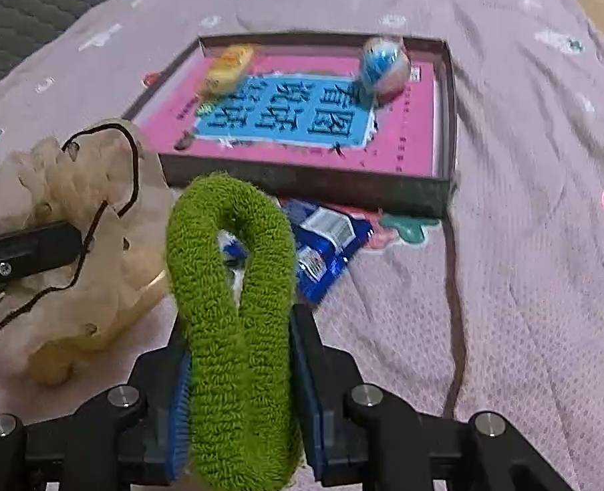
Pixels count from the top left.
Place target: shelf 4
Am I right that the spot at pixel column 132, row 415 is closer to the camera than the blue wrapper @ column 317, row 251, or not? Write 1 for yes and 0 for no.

1

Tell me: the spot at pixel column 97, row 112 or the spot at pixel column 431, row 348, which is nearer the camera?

spot at pixel column 431, row 348

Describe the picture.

A black gripper holds a fuzzy green loop over a pale pink patterned sheet, with a shiny blue packet, a beige mesh item with black cord, and a pink-and-blue tray holding two small items.

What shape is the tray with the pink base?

Rectangular

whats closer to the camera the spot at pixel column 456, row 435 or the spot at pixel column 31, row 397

spot at pixel column 456, row 435

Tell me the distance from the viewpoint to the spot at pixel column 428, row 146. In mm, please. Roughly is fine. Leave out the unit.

324

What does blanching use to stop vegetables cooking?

Ice water

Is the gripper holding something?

Yes, it is.

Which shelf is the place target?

Shelf 4

